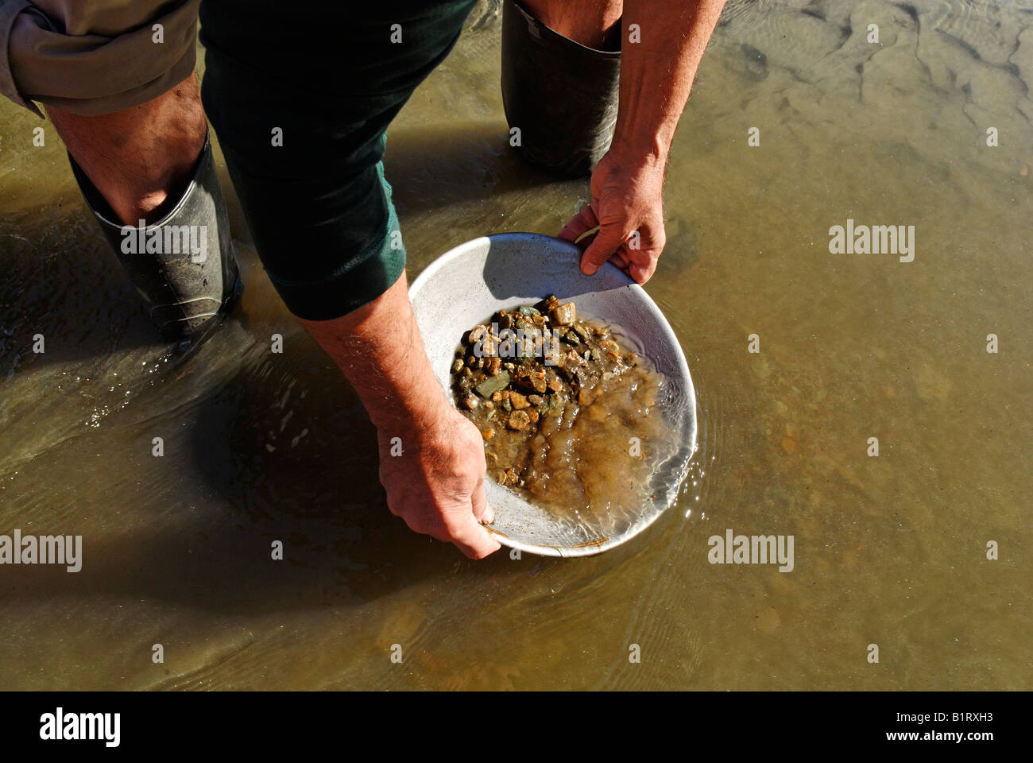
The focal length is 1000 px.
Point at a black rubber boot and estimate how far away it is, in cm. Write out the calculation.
Pixel: (178, 255)
Endpoints: (71, 156), (206, 332)
Apparent size = sqrt((206 - 71)^2 + (332 - 156)^2) = 222 px
Physical size ≈ 24.3 cm
Distance from the camera = focal length * physical size / apparent size = 1000 * 24.3 / 222 = 109.5 cm
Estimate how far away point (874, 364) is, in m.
1.229
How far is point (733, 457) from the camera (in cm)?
114.3
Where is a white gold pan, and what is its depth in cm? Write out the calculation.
Pixel: (595, 296)
Endpoints: (489, 237), (639, 532)
Apparent size = sqrt((639 - 489)^2 + (532 - 237)^2) = 331 px
Physical size ≈ 37.5 cm
Distance from the camera = focal length * physical size / apparent size = 1000 * 37.5 / 331 = 113.3 cm
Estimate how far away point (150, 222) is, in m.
1.057
